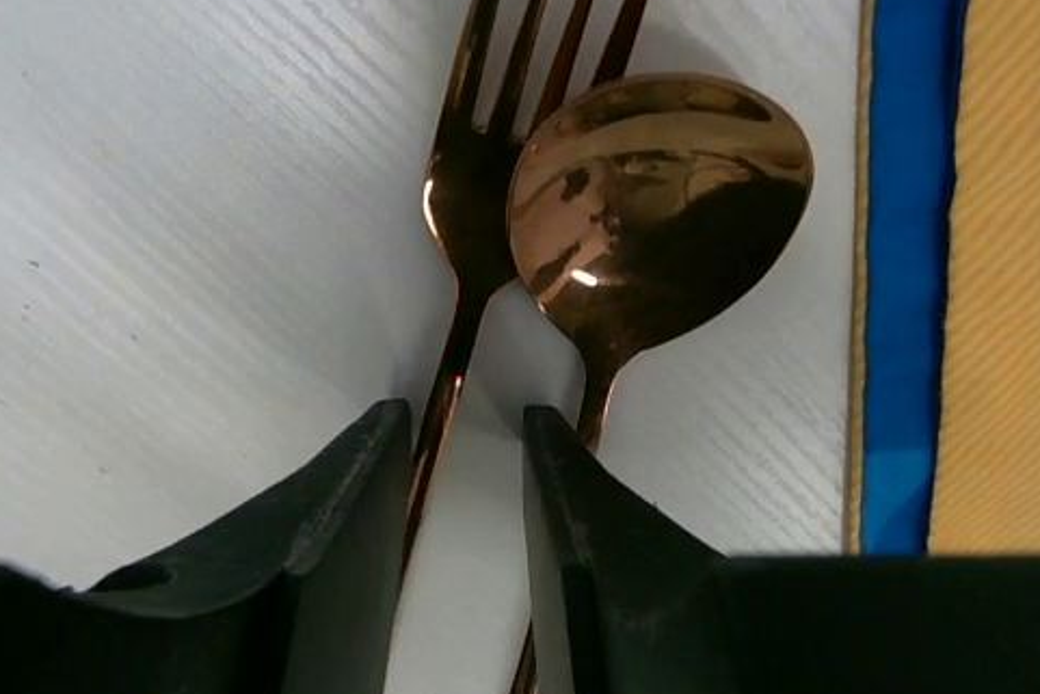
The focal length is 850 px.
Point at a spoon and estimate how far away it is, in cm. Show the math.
Pixel: (662, 187)
Endpoints: (546, 311), (755, 92)
Size in the image = √((755 - 546)² + (311 - 92)²) = 303 px
Actual size ≈ 4.3 cm
Depth = focal length · actual size / size in the image = 850 · 4.3 / 303 = 12.1 cm
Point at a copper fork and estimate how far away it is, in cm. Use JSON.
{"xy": [474, 158], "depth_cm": 12.6}
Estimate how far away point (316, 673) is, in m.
0.08
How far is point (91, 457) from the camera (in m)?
0.16
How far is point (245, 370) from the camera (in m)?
0.15
